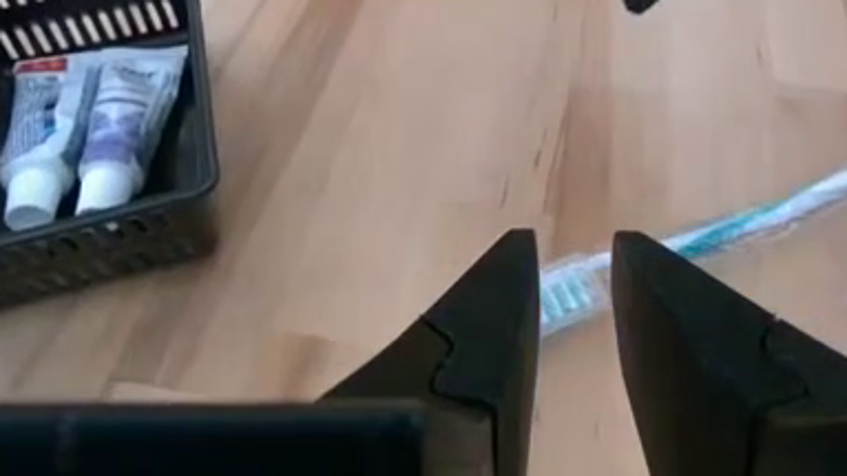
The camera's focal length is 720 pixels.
Which way should a virtual pan shift the view, right or left, so that the white toothpaste tube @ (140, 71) drifts toward the centre? Left
Does the white toothpaste tube fall inside the right half of the frame? No
